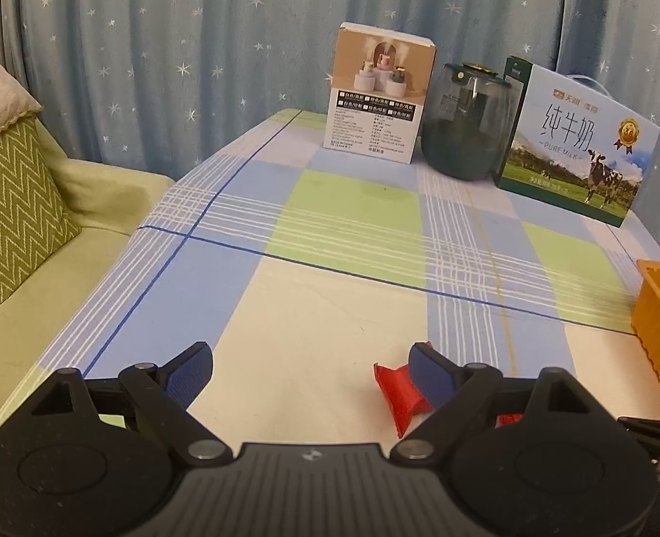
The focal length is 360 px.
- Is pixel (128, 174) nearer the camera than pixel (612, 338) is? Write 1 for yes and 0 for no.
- 0
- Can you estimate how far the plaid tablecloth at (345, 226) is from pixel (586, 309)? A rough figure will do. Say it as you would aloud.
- eleven inches
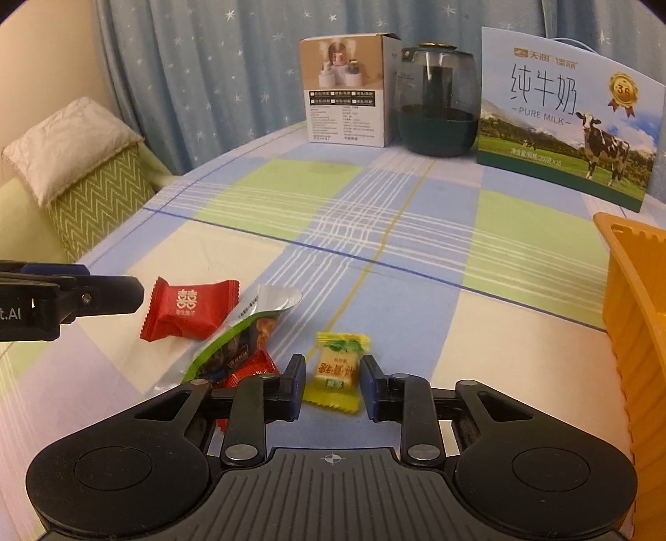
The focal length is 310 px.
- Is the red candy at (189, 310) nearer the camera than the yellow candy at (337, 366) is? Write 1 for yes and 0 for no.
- 0
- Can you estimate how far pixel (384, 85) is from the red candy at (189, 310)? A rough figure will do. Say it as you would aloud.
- sixteen inches
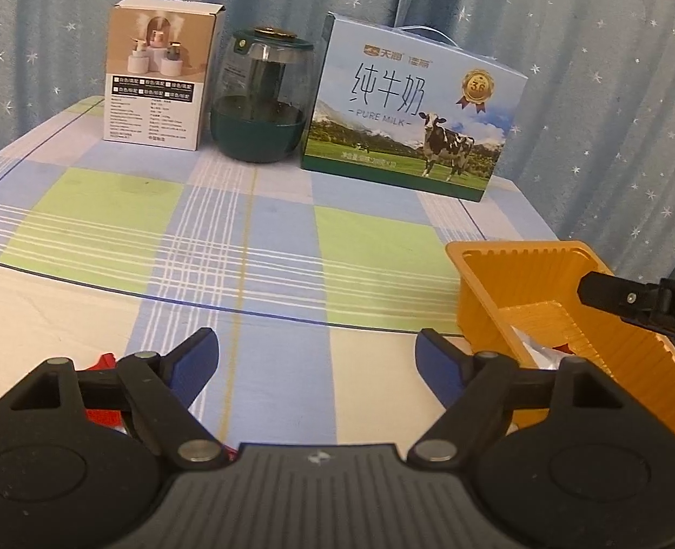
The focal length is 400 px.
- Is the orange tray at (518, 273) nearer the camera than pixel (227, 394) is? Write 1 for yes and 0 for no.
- 0
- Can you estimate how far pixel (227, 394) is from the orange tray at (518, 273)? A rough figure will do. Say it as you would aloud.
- eleven inches
